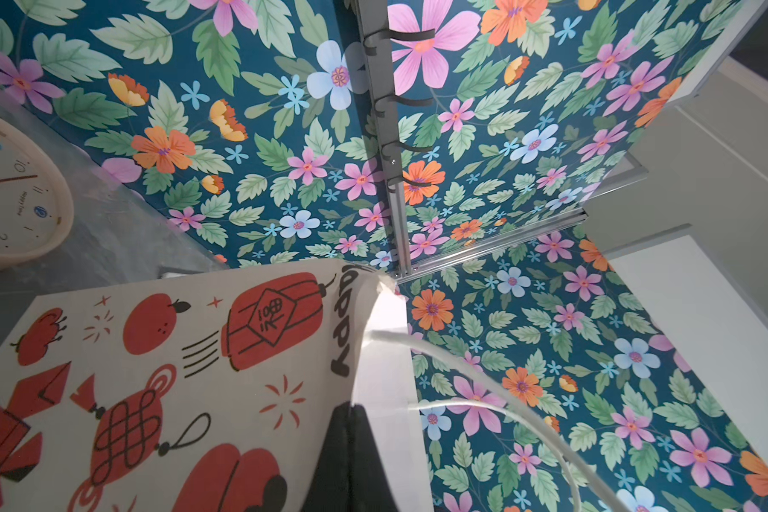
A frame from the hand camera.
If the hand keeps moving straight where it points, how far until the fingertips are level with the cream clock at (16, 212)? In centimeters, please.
Around 18.0 centimeters to go.
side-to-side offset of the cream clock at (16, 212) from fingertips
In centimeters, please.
It's 28.7 centimeters left.
